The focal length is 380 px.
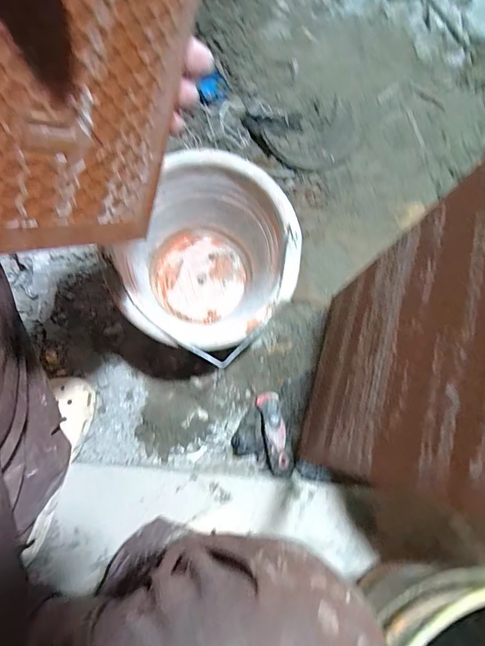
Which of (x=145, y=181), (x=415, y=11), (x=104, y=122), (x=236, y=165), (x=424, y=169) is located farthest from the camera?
(x=415, y=11)

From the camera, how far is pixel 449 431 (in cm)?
23.3

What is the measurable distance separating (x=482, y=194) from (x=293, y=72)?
1.994 ft

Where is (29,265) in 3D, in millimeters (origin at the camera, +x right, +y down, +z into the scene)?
(-344, -94, 606)

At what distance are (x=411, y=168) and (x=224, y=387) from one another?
0.506 metres

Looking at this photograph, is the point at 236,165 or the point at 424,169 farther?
the point at 424,169

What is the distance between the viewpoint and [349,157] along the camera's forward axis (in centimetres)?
69.1

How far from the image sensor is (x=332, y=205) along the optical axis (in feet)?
2.236

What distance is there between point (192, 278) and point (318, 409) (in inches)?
11.32

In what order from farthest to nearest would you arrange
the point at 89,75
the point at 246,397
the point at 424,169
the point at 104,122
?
the point at 424,169, the point at 246,397, the point at 104,122, the point at 89,75

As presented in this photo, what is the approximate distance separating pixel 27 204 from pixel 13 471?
0.334 m

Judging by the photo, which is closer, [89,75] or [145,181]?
[89,75]

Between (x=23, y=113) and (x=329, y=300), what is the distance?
50.7 cm

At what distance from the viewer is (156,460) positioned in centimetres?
57.0

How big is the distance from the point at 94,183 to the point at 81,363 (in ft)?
1.440

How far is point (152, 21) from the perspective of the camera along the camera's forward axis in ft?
0.651

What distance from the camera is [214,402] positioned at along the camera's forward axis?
1.933 feet

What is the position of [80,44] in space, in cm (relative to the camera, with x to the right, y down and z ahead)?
(-7.6, -13.1, 17.2)

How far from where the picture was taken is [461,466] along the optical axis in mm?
215

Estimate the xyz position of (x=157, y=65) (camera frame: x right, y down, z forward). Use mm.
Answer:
(-49, -149, 213)

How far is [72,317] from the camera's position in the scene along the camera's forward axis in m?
0.611

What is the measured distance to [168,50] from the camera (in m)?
0.214
